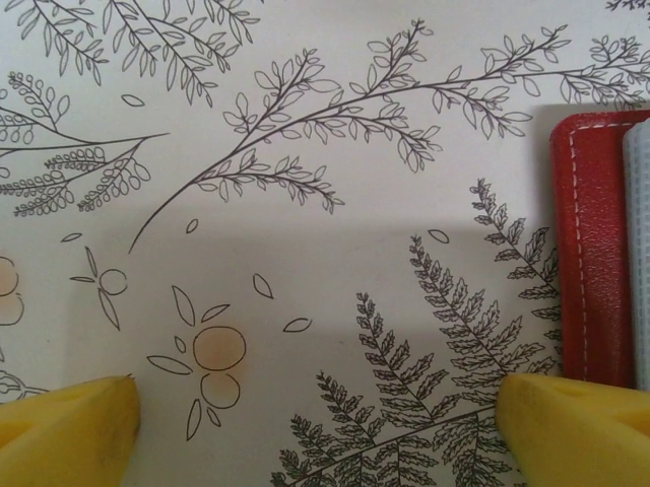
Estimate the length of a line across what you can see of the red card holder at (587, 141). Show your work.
Actual size ≈ 5.8 cm
Edge pixels: (585, 379), (601, 113)
Size in pixels = √((601 - 585)² + (379 - 113)²) = 266 px
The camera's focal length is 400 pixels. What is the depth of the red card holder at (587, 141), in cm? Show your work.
Depth = focal length × actual size / size in pixels = 400 × 5.8 / 266 = 8.7 cm
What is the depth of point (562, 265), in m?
0.09
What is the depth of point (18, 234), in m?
0.10
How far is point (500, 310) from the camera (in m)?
0.09
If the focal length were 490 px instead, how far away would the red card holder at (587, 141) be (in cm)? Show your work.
Depth = focal length × actual size / size in pixels = 490 × 5.8 / 266 = 10.7 cm
